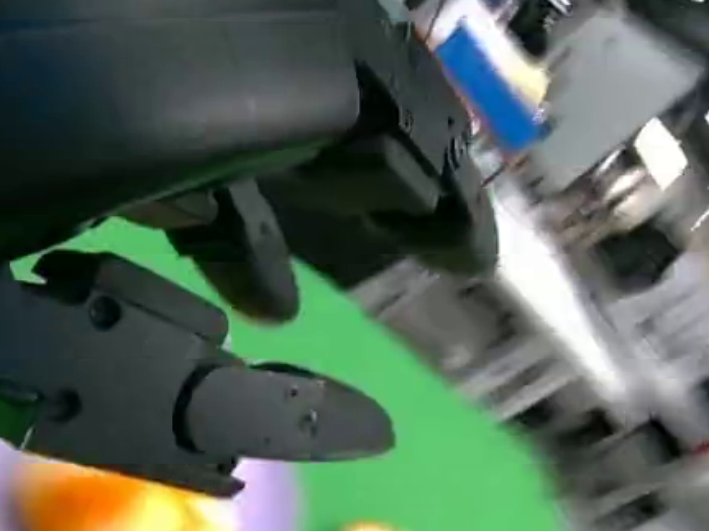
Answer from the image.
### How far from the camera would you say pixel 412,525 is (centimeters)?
50.3

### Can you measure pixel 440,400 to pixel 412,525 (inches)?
8.7

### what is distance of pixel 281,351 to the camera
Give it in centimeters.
51.3

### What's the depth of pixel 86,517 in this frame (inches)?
10.1

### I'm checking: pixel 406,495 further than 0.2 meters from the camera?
yes

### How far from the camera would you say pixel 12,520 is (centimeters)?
25.4

